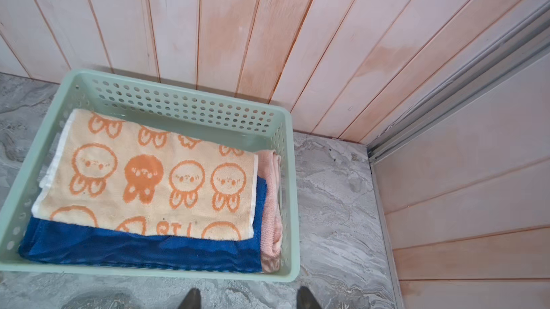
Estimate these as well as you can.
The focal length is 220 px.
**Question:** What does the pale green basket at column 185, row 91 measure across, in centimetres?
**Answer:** Roughly 34.4 centimetres

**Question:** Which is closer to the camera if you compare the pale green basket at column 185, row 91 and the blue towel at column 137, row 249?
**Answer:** The blue towel

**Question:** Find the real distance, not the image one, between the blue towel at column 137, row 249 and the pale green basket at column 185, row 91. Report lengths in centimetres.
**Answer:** Roughly 22.3 centimetres

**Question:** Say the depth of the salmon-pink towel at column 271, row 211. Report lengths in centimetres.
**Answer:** Roughly 33.0 centimetres

